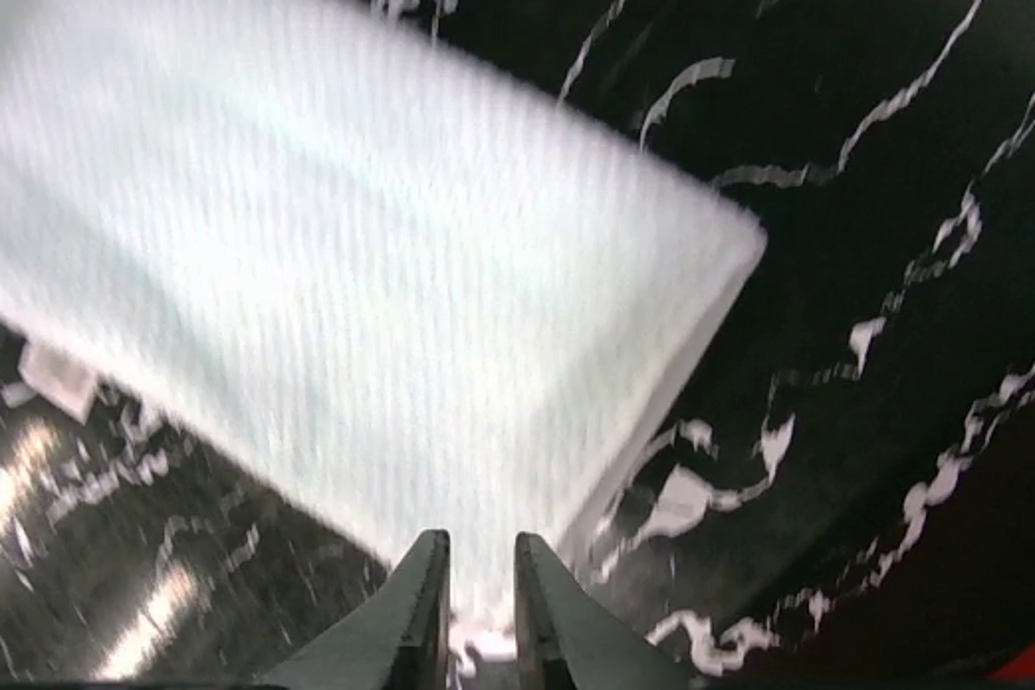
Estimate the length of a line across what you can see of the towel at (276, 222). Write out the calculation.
Actual size ≈ 12.7 cm
Endpoints: (161, 408), (398, 28)
Size in the image = √((398 - 161)² + (408 - 28)²) = 448 px
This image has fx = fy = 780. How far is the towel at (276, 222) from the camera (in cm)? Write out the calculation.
Distance from the camera = focal length × actual size / size in the image = 780 × 12.7 / 448 = 22.1 cm
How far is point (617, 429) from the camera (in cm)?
19.8
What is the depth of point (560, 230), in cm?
19.5
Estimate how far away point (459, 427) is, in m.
0.212
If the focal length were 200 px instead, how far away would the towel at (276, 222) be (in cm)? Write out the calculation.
Distance from the camera = focal length × actual size / size in the image = 200 × 12.7 / 448 = 5.7 cm
